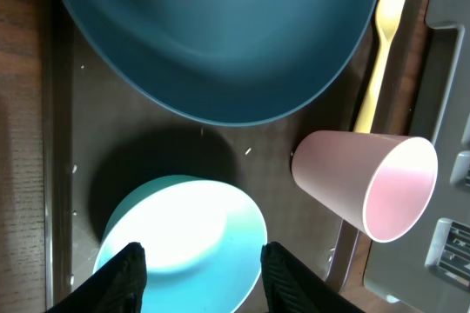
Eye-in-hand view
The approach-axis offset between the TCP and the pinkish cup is 8.6 cm.
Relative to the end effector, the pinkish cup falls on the right.
